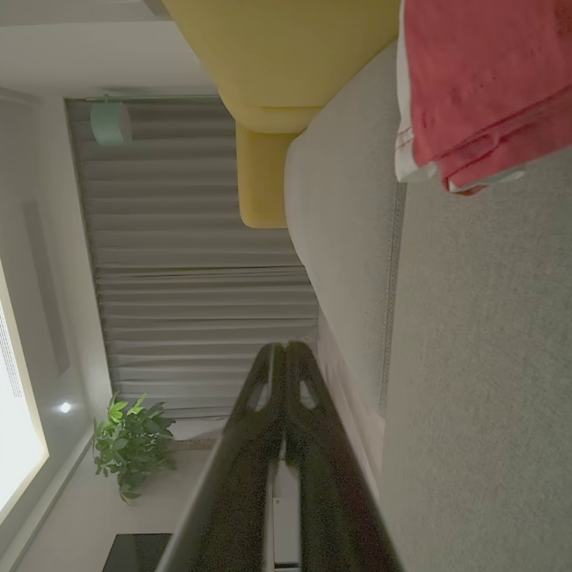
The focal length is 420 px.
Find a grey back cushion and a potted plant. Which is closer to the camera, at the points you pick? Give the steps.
Grey back cushion: pixel (343, 191), depth ≈ 70.9 cm
Potted plant: pixel (132, 437), depth ≈ 334.3 cm
Compare the depths: 70.9 < 334.3
Answer: grey back cushion
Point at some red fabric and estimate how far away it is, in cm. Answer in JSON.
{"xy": [550, 56], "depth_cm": 10.5}
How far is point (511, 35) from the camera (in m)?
0.114
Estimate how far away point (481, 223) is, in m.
0.228
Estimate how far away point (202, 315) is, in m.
3.985
